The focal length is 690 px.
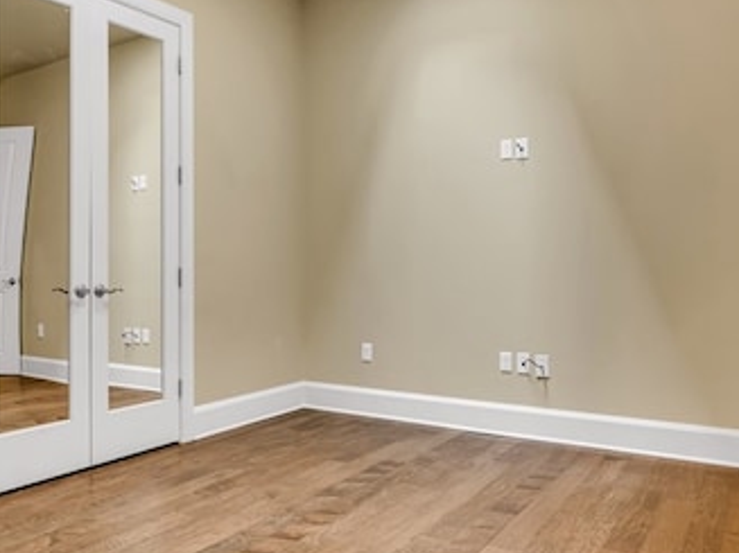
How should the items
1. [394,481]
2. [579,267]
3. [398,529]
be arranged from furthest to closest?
[579,267] > [394,481] > [398,529]

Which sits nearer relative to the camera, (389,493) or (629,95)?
(389,493)

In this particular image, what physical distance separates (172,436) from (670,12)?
371 centimetres

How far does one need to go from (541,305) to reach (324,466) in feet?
5.32

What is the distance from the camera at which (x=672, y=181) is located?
380cm

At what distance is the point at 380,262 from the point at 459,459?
155 cm

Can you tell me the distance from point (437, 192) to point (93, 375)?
93.9 inches

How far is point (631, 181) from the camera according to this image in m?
3.91

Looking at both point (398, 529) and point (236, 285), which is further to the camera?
point (236, 285)

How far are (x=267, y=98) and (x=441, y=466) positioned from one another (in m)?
2.76

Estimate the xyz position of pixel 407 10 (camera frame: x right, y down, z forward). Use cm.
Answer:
(26, -181, 464)

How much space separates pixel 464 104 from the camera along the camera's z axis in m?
4.43

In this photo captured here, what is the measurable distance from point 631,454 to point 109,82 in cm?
351

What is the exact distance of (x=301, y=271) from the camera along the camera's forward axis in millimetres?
5102

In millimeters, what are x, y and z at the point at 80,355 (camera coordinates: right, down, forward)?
(-1482, 404, 3485)

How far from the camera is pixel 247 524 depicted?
9.21 ft

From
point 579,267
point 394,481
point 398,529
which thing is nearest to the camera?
point 398,529

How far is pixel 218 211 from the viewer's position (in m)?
4.38

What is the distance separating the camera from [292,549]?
2.56m

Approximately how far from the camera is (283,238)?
4931 mm

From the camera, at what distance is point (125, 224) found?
3769 mm

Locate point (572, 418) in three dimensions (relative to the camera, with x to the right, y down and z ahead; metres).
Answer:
(1.20, 0.84, 4.06)
